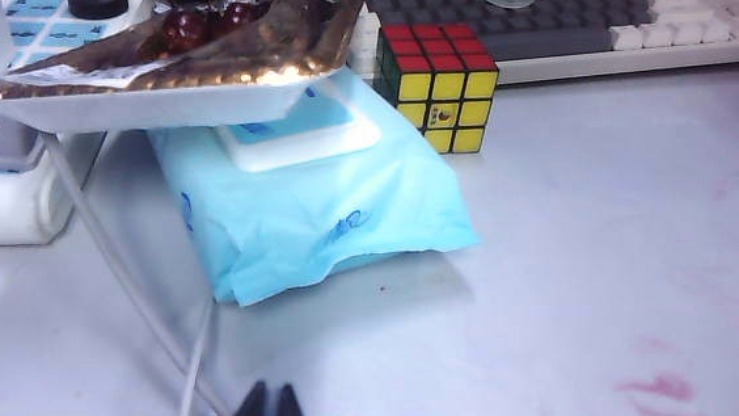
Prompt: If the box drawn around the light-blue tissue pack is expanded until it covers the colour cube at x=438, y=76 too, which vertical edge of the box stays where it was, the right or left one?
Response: left

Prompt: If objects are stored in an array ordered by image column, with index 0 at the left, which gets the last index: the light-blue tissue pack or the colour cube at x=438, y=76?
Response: the colour cube

